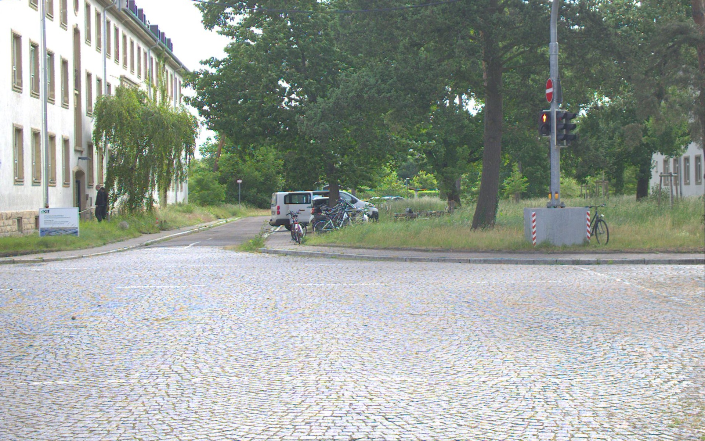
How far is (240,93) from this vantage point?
5097 cm

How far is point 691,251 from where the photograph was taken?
29.2 metres

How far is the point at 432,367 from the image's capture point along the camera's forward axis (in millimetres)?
10999

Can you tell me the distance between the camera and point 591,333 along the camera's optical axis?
1372cm

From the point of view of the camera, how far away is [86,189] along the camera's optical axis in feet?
189

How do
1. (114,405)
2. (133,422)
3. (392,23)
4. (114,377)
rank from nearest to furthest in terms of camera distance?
(133,422) < (114,405) < (114,377) < (392,23)

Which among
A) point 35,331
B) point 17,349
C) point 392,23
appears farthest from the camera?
point 392,23

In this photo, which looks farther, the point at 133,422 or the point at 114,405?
the point at 114,405

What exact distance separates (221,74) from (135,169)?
39.8 feet

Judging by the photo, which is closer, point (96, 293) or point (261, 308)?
point (261, 308)

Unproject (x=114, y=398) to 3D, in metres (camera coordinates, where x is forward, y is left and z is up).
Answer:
(9.41, 1.77, -1.36)

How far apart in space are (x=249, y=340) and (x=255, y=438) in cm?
538

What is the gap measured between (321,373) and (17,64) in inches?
1468

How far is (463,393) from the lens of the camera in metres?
9.66

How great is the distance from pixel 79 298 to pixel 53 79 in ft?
111

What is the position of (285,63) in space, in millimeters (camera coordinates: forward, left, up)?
(49616, 2567, 5975)

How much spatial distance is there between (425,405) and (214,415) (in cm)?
153

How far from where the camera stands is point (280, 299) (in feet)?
59.7

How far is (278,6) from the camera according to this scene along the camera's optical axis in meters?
51.3

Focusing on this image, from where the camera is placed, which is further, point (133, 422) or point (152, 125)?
point (152, 125)

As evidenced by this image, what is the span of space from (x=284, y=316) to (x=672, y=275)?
9.81 m

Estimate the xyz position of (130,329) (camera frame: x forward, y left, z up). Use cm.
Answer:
(1436, 250, -128)

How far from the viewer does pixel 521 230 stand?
38474mm
